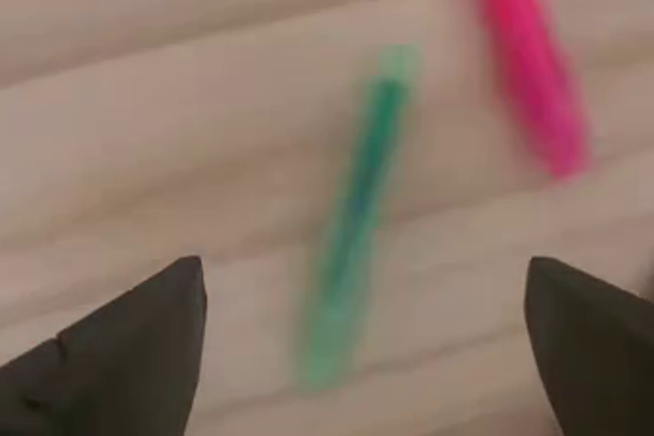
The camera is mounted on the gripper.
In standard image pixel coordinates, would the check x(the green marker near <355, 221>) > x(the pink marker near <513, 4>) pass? No.
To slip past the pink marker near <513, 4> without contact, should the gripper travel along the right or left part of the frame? Left.
